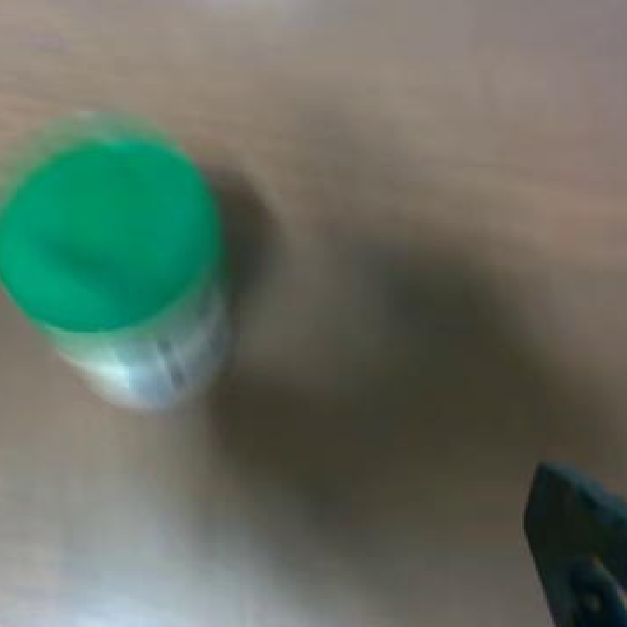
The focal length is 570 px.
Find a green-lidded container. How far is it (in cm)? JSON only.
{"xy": [103, 227], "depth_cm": 16.0}
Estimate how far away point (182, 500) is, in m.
0.211
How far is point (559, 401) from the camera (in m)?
0.218
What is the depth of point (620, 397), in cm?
21.7
